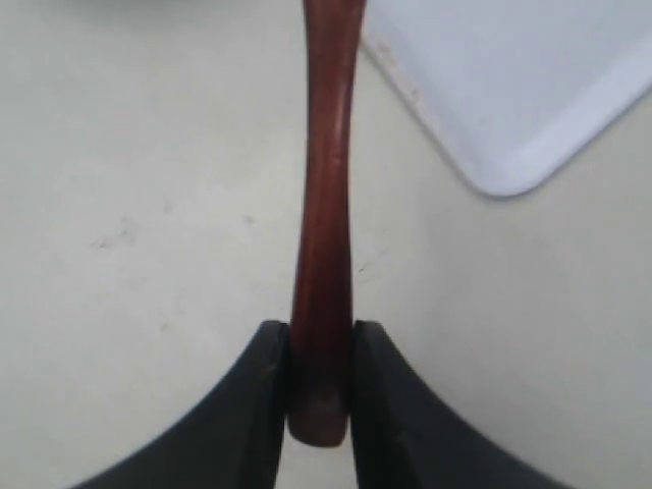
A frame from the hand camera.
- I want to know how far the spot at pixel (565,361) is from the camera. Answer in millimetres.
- 329mm
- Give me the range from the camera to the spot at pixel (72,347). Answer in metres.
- 0.247m
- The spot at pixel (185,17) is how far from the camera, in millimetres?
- 208mm
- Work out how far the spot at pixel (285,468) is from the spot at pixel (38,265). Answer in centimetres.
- 18.7cm
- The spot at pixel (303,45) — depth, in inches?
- 8.7in
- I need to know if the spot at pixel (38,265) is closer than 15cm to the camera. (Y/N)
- N
